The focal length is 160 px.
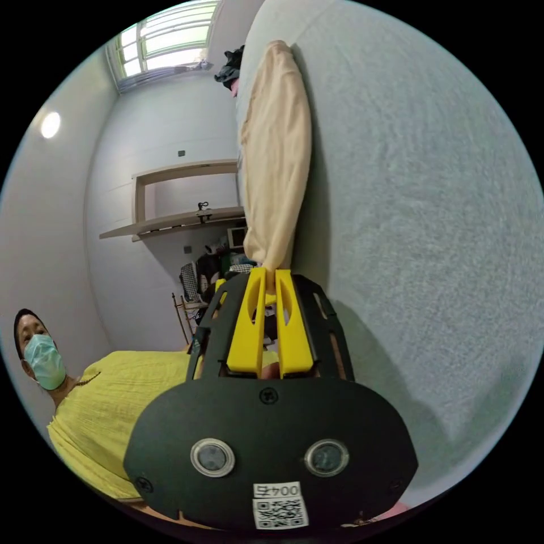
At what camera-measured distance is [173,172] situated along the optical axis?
6.402 ft

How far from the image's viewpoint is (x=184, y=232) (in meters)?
2.018

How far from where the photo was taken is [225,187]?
2494 mm

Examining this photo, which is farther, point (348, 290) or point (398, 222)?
point (348, 290)

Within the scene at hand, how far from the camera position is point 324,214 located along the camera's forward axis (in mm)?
175

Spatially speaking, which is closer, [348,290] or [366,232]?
[366,232]

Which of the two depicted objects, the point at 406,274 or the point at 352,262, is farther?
the point at 352,262

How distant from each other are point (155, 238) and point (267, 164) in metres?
2.393

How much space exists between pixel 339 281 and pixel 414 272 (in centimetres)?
8.9

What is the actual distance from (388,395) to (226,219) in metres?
2.156

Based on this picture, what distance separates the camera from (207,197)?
2.421 m

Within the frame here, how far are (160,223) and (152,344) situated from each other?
2005 millimetres

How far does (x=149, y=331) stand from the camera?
2.009 metres

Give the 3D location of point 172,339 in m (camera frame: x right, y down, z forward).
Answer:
(-1.619, 1.008, 2.140)

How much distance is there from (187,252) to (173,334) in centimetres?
130.8

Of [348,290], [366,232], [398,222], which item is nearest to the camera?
[398,222]

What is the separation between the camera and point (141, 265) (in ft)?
6.147

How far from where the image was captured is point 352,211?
0.134 m

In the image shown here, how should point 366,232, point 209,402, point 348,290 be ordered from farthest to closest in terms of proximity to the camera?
1. point 348,290
2. point 366,232
3. point 209,402

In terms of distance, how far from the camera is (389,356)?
11.1cm

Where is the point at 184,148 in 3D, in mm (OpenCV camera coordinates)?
(-1490, -2146, 1895)

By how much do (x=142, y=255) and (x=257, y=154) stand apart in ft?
8.066

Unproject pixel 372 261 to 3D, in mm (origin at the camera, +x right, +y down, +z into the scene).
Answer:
(88, -13, 124)
